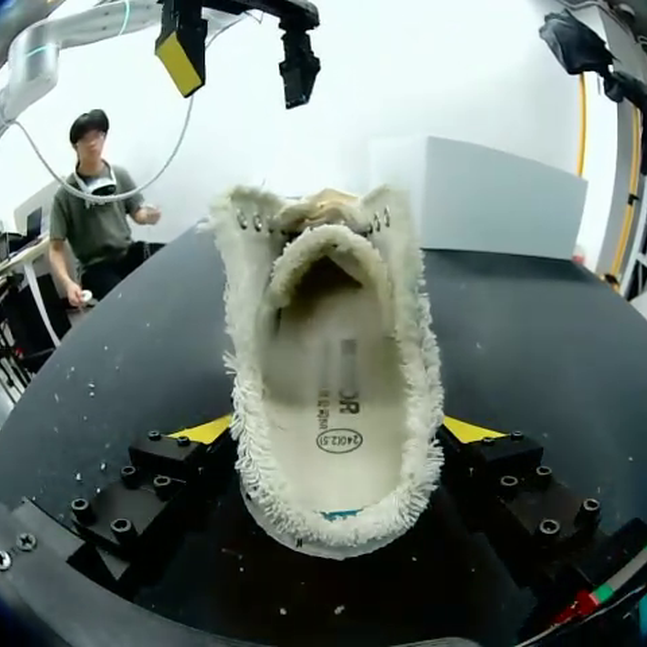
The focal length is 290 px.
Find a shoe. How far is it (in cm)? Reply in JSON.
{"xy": [330, 339], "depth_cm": 13.5}
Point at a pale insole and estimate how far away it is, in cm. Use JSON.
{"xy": [333, 390], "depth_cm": 11.8}
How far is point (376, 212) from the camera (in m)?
0.133
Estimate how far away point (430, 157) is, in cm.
27.3
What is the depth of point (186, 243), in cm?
39.0
